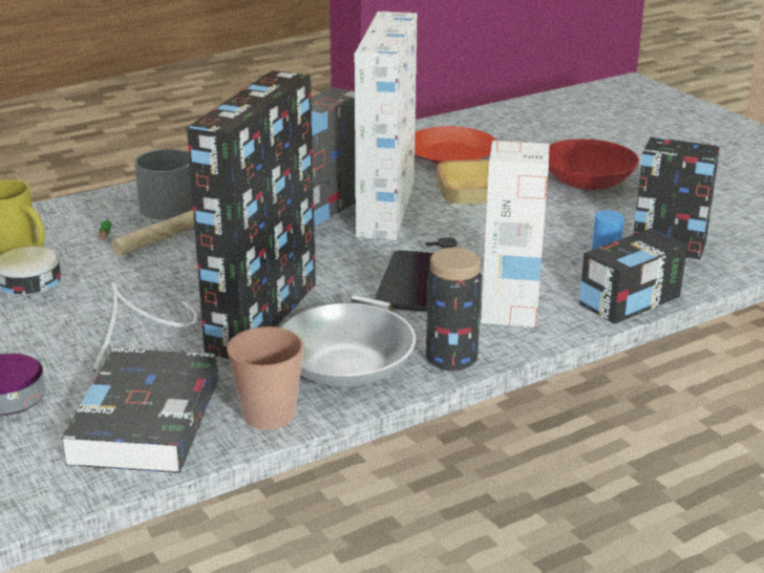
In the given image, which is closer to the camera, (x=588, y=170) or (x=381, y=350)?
(x=381, y=350)

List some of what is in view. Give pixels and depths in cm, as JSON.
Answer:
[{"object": "book", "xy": [142, 411], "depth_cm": 130.5}, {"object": "phone", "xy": [406, 281], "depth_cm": 162.4}]

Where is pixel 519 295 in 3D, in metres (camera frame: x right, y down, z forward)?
(0.173, 0.011, 1.516)

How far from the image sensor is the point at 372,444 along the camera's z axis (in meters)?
2.459

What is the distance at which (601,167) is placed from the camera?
1971 mm

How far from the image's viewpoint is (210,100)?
4.250 meters

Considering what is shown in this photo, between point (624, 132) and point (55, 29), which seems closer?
point (624, 132)

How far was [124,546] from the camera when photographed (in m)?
2.182

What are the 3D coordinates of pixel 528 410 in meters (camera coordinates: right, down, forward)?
(0.311, 0.262, 2.569)

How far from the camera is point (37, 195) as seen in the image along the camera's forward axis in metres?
3.535

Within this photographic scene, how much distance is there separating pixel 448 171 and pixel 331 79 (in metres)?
0.882

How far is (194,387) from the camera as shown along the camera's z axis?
134.6 centimetres

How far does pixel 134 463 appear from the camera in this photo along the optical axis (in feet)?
4.163

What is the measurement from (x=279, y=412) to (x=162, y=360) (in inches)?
6.51

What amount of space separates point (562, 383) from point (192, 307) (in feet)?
4.215

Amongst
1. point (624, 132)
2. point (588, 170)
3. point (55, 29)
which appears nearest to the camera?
point (588, 170)

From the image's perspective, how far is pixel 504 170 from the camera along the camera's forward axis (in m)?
1.439

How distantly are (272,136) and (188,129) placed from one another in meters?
0.120
